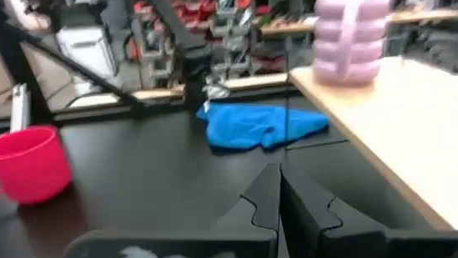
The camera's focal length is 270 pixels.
The three-part move needed to put the fingertips on the handle seen at (345, 42) is 10 cm to the right, 4 cm up and 23 cm forward.
From the hand's current position, the red mug is to the left.
The gripper's remaining advance to be level with the red mug is 22 cm.
The axial distance from the jaws to the cloth seen at (245, 125) is 40 cm.
